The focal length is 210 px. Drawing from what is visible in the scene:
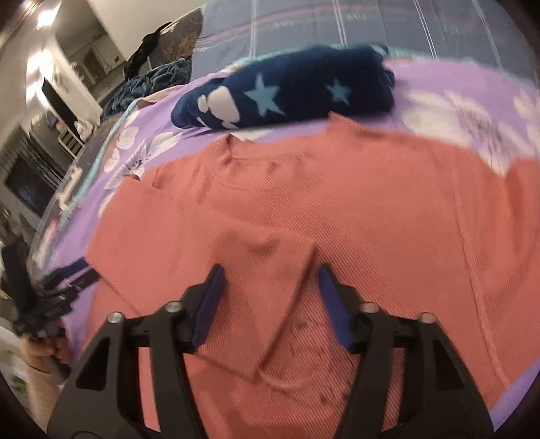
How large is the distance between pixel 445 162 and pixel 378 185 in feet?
0.206

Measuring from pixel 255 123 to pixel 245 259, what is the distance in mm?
203

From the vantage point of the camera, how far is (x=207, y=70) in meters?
0.620

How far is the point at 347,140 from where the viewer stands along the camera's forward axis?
5.96 inches

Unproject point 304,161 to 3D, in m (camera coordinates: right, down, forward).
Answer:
(0.027, -0.042, 0.158)

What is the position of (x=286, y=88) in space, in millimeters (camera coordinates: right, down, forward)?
(17, -140, 201)

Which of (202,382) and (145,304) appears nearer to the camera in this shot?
(202,382)

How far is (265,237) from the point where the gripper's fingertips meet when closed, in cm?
2.2

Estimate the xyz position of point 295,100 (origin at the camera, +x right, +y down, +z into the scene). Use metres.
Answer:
(0.028, -0.126, 0.205)

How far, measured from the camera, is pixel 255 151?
0.619 feet

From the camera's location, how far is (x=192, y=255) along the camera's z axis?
15.0cm

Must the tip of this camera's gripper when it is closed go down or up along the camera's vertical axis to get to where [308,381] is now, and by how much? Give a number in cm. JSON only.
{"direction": "down", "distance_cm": 5.4}

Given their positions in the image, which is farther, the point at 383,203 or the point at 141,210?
the point at 141,210

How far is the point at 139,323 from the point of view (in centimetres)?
6.7

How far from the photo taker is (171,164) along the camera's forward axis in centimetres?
23.3

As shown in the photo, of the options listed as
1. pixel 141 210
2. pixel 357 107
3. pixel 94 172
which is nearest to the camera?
pixel 357 107

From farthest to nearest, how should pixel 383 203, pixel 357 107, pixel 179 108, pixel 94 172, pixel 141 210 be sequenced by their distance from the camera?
1. pixel 94 172
2. pixel 179 108
3. pixel 141 210
4. pixel 357 107
5. pixel 383 203

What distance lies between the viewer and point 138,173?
1.019 ft

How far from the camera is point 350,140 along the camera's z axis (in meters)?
0.150

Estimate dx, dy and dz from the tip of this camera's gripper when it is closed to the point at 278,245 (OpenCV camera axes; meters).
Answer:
(0.004, -0.017, 0.002)

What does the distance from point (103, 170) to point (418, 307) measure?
719 millimetres

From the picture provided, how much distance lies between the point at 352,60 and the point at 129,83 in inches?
46.42

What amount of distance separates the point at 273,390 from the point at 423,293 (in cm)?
10.0

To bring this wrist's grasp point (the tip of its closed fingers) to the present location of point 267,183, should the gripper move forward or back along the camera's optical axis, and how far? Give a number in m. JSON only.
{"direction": "forward", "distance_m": 0.030}

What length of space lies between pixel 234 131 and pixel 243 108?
45 mm

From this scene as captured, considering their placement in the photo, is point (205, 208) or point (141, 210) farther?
point (141, 210)

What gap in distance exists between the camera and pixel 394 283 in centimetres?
9.4
